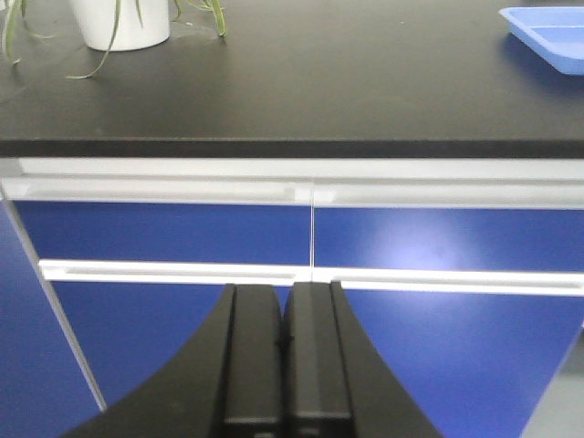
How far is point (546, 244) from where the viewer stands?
1.765ft

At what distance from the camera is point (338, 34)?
0.757 metres

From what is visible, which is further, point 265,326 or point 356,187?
point 356,187

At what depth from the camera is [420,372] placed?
27.25 inches

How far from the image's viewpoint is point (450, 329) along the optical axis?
0.632 metres

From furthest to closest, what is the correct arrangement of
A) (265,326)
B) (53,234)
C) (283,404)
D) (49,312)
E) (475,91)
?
(49,312), (53,234), (475,91), (265,326), (283,404)

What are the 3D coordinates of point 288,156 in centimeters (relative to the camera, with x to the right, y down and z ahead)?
(0.5, -4.9, 47.5)

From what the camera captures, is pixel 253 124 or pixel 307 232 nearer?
pixel 253 124

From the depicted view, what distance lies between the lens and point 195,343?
8.9 cm

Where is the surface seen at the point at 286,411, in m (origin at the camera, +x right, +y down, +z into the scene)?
(0.000, 0.036, 0.077)

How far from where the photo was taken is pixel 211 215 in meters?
0.551

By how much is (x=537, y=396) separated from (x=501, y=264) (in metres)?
0.295

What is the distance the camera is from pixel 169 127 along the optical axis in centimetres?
49.1

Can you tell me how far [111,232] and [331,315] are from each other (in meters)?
0.535

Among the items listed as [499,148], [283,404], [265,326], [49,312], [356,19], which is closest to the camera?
[283,404]

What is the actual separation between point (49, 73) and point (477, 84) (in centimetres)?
57.1

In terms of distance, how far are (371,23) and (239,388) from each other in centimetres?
82.0

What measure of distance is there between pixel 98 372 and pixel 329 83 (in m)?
0.599

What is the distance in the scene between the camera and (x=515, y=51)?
64.5 cm

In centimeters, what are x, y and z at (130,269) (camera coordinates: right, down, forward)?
(-21.0, 9.1, 61.1)

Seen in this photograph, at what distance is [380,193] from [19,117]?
42.4 cm

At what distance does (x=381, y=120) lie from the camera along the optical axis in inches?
19.21

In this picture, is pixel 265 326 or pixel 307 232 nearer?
pixel 265 326
